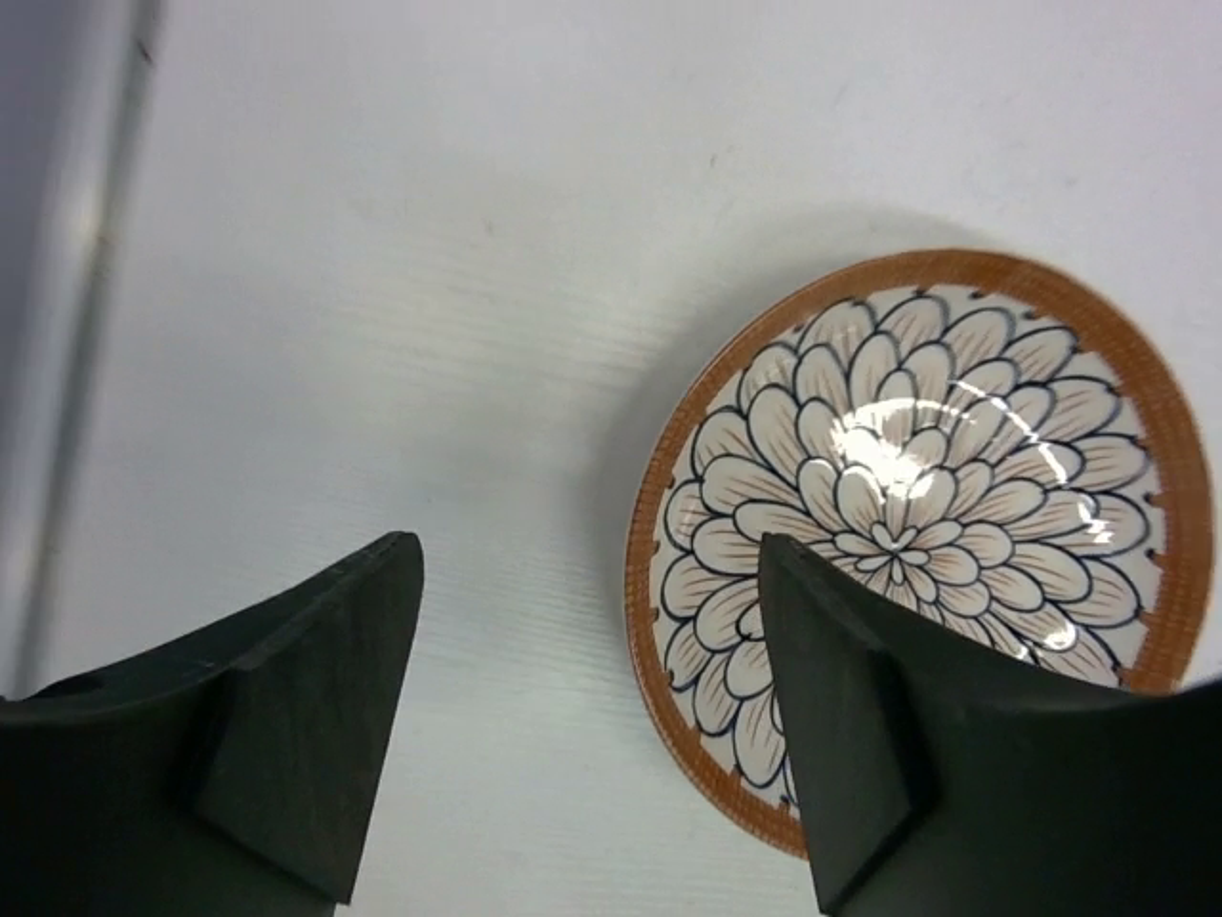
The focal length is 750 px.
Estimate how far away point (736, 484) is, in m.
0.242
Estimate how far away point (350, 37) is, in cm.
22.2
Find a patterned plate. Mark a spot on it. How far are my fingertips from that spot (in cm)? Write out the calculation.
Where the fingertips would meet: pixel (586, 550), depth ≈ 14.9 cm
Patterned plate: pixel (948, 419), depth ≈ 25.2 cm
Ahead = object depth − fingertip depth = 25.2 − 14.9 = 10.3 cm
Right of the fingertips ≈ 11.8 cm
Down from the fingertips ≈ -3.3 cm
Total distance = √(ahead² + right² + down²) = √(10.3² + 11.8² + (-3.3)²) = 16.0 cm
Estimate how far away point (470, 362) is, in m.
0.238
